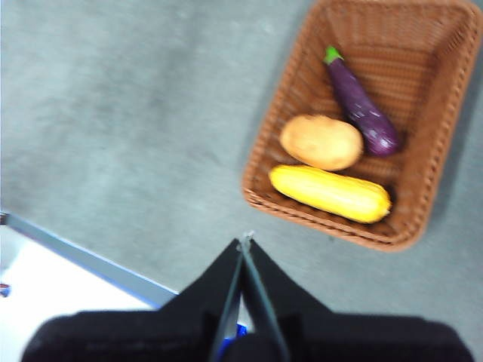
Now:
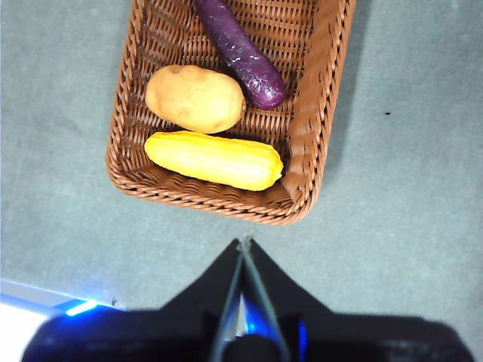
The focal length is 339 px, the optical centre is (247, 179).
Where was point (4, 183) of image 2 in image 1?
[153, 194]
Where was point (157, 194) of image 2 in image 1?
[277, 210]
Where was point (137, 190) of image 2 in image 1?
[262, 204]
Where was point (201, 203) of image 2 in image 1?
[314, 221]
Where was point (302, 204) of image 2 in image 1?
[407, 235]
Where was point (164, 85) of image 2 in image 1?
[299, 127]
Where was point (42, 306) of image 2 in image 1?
[155, 299]
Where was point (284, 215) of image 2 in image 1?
[389, 242]
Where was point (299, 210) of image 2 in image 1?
[404, 240]
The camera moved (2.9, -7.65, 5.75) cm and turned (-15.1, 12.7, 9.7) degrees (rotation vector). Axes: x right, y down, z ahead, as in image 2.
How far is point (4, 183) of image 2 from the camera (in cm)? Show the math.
Same point in image 1: (153, 194)
Lens distortion: small
With the camera's turn undone = (153, 194) rotated by (15.1, -12.7, -9.7) degrees = (59, 125)
Shift in y = 125 - 183 = -58 px
Pixels from centre = 125 - 179 = -54 px
Depth = (focal length * move down - pixels from centre * move ahead) / shift = (339 * (-7.65) - (-54) * 5.75) / (-58) = (-2593.35 - (-310.5)) / (-58) = -2282.85 / (-58) = 39.4 cm
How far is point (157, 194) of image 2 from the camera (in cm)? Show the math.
Same point in image 1: (277, 210)
Lens distortion: small
With the camera's turn undone = (277, 210) rotated by (15.1, -12.7, -9.7) degrees = (199, 121)
Shift in y = 121 - 194 = -73 px
Pixels from centre = 121 - 179 = -58 px
Depth = (focal length * move down - pixels from centre * move ahead) / shift = (339 * (-7.65) - (-58) * 5.75) / (-73) = (-2593.35 - (-333.5)) / (-73) = -2259.85 / (-73) = 31.0 cm
